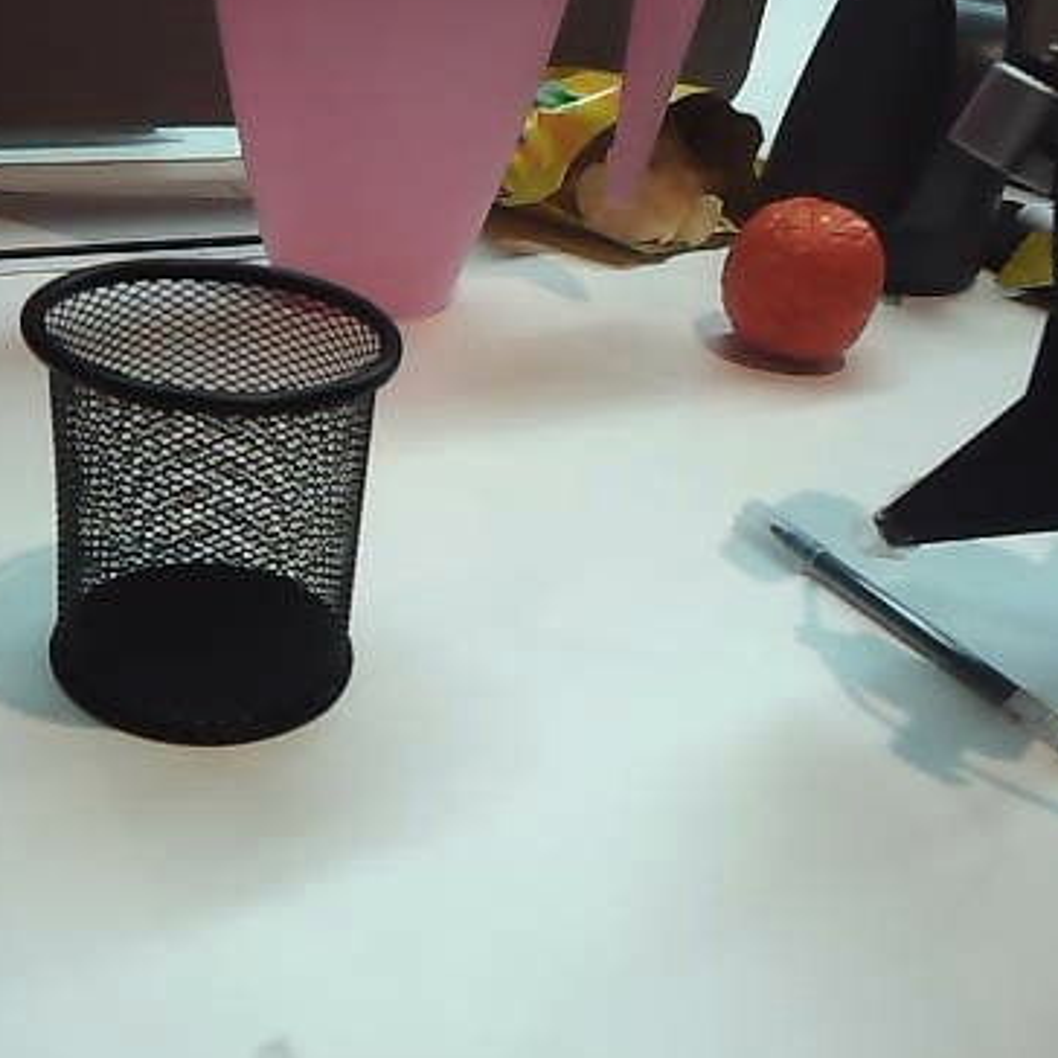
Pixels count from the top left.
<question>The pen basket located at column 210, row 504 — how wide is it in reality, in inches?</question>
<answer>2.9 inches or so.</answer>
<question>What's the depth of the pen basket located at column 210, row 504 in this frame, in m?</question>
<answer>The camera is 0.306 metres from the pen basket located at column 210, row 504.</answer>
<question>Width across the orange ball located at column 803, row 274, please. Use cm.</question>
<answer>roughly 7.0 centimetres</answer>
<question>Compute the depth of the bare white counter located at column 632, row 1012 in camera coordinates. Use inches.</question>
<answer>Looks like 11.2 inches.</answer>
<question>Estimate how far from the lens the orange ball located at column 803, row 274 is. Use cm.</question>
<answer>Maybe 57.8 centimetres.</answer>
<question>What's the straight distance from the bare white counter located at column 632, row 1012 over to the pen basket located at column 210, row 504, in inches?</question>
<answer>Close to 5.8 inches.</answer>
